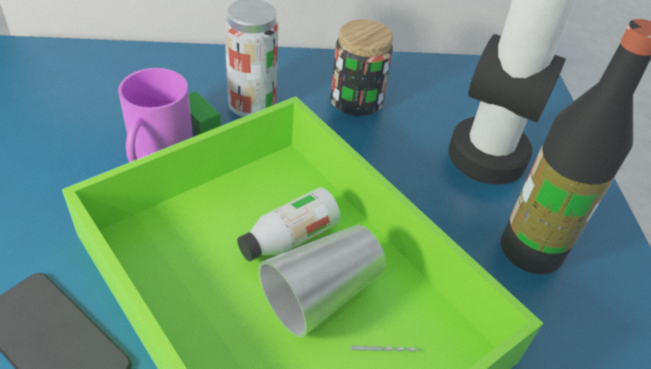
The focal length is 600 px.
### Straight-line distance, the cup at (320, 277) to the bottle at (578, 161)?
27.0 centimeters

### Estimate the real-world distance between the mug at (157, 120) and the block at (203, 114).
10.0 centimeters

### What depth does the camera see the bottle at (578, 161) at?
57.8 centimeters

